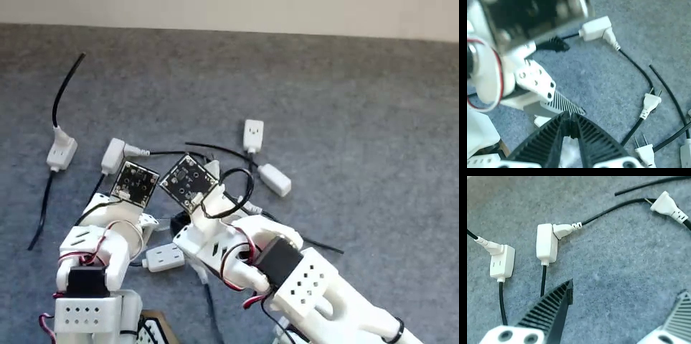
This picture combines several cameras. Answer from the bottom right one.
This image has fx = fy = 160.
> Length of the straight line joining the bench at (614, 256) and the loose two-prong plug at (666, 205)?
About 82 millimeters
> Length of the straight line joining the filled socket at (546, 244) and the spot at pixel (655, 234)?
About 131 millimeters
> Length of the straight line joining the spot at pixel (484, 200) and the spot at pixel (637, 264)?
About 332 millimeters
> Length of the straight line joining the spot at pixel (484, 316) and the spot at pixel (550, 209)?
About 191 millimeters
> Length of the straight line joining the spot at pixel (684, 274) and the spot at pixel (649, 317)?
About 57 millimeters
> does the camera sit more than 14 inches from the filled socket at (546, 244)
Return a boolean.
False
